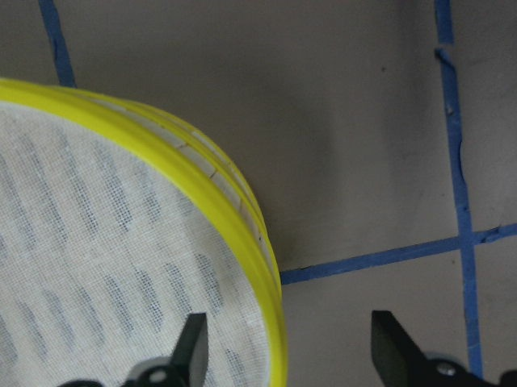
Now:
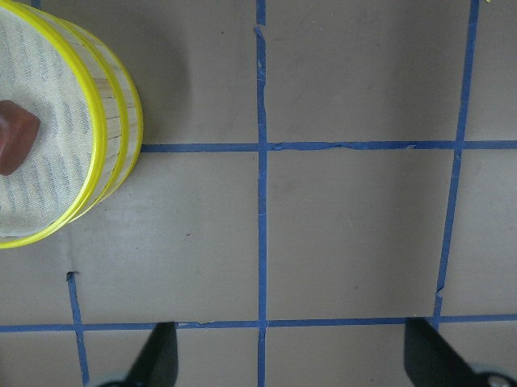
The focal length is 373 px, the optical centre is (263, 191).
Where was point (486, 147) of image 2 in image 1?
out of view
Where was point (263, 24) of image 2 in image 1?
[448, 44]
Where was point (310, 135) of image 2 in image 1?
out of view
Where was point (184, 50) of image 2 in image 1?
[322, 111]
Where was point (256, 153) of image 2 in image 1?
[456, 253]
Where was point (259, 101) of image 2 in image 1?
[454, 169]
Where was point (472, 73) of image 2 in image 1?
out of view
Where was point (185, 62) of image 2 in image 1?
[326, 130]
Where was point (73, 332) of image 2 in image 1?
out of view
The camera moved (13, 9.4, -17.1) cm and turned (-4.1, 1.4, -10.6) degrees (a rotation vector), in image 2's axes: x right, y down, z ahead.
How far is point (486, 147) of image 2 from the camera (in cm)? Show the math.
Same point in image 1: out of view, so can't triangulate
Depth: about 44.8 cm
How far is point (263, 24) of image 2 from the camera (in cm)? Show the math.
Same point in image 1: (448, 44)
Lens distortion: small
Corrected for the turn = (448, 44) rotated by (4.1, -1.4, 10.6) degrees = (468, 51)
Disparity in x = 468 - 263 = 205 px
Pixels from centre = 468 - 263 = 205 px
Depth = (focal length * move right - pixels from centre * move ahead) / disparity = (373 * 13 - 205 * (-17.1)) / 205 = (4849 - (-3505.5)) / 205 = 8354.5 / 205 = 40.8 cm
